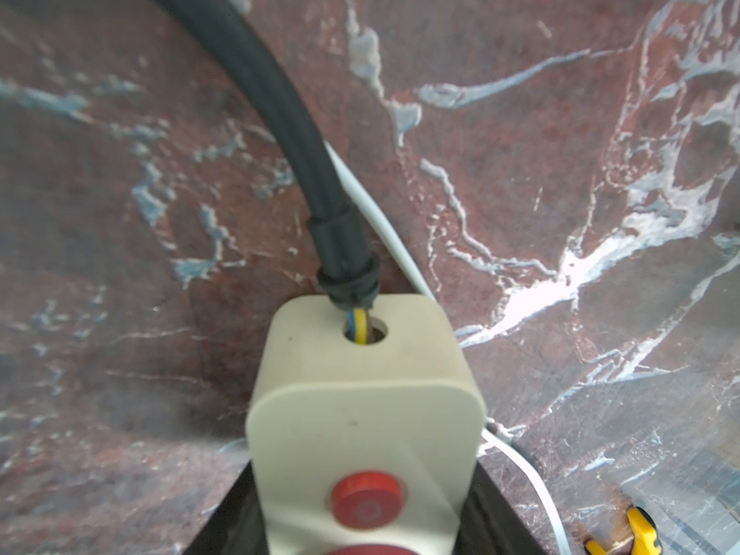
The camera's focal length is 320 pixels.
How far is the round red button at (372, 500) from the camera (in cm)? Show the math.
Physical size ~ 1.6 cm
Endpoints: (329, 500), (404, 500)
Size in the image = 404 - 329 = 75 px
Distance = focal length * physical size / size in the image = 320 * 1.6 / 75 = 6.8 cm
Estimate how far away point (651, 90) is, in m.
0.09
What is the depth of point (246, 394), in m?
0.09
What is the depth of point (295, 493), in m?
0.07
